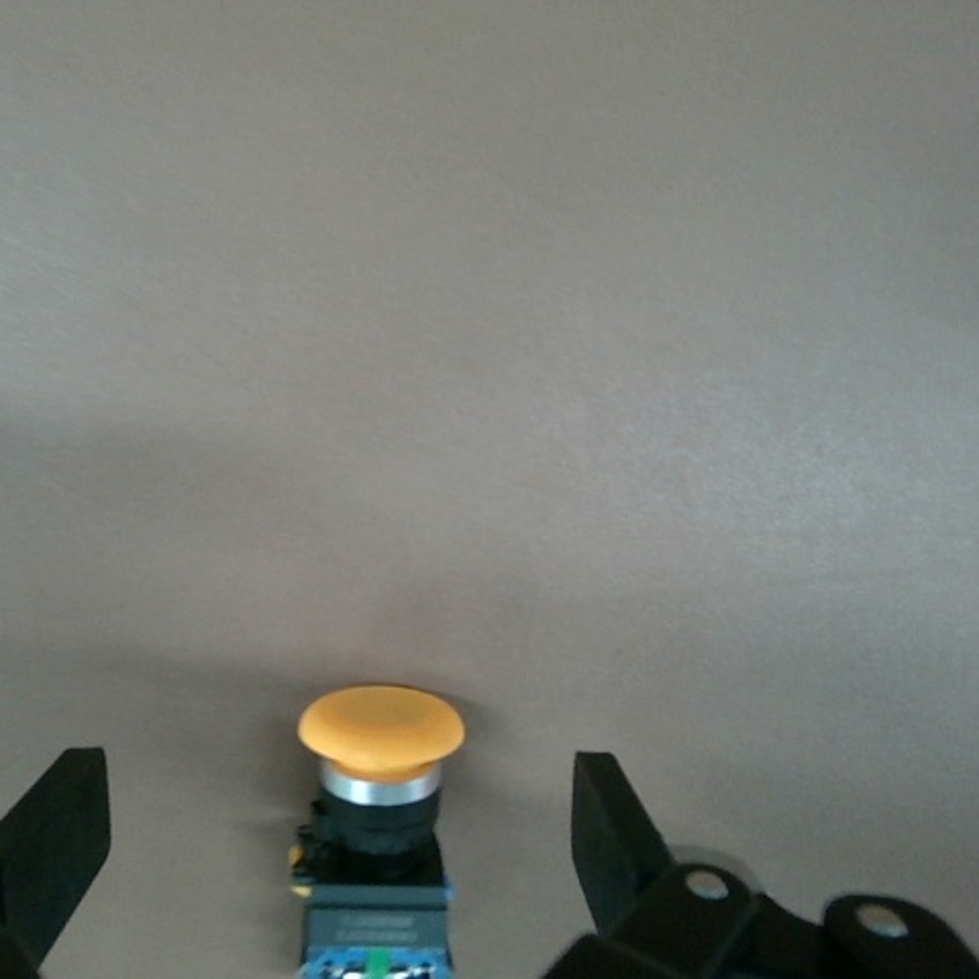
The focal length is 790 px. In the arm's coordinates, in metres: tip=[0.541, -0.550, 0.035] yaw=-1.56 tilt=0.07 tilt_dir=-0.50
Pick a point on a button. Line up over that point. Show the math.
Button: at (378, 814)
Spot straight below the gripper: (342, 771)
Error right in the picture ≈ 0.008 m
Error up in the picture ≈ -0.010 m
Picture right, in the arm's axes = (cos(yaw), sin(yaw)) = (cos(-1.56), sin(-1.56)) = (0.011, -1.000)
Picture up, in the arm's axes = (-sin(yaw), cos(yaw)) = (1.000, 0.011)
Move = error right * picture right + error up * picture up = 0.008 * (0.011, -1.000) + (-0.010) * (1.000, 0.011) = (-0.010, -0.008) m
New position = tip + move = (0.541, -0.550) + (-0.010, -0.008) = (0.531, -0.558) m
Length of the move = sqrt((-0.010)^2 + (-0.008)^2) = 0.013 m
Lined up before the move (within 0.02 m)? 0.013 < 0.02, so yes
